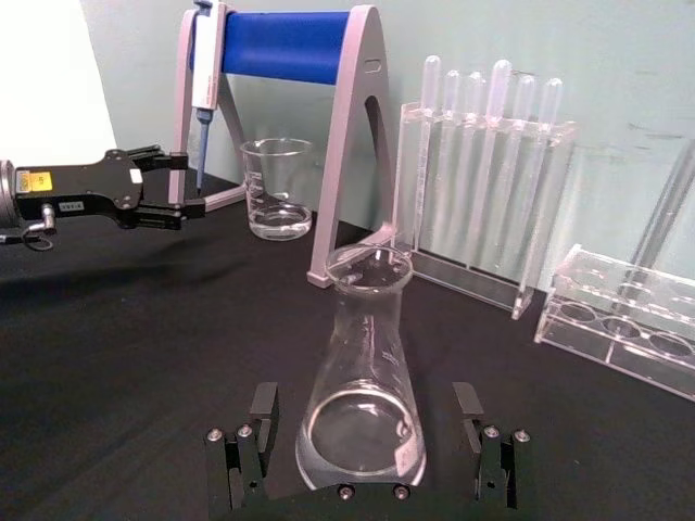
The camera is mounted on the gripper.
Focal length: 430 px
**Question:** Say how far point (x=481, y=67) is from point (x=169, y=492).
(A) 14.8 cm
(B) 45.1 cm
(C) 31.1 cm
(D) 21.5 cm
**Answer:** (B) 45.1 cm

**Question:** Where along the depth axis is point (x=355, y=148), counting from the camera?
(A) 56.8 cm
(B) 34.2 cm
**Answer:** (A) 56.8 cm

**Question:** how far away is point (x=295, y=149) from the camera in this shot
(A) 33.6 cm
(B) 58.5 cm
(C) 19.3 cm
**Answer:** (B) 58.5 cm

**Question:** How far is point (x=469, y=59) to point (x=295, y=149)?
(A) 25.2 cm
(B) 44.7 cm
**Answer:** (A) 25.2 cm

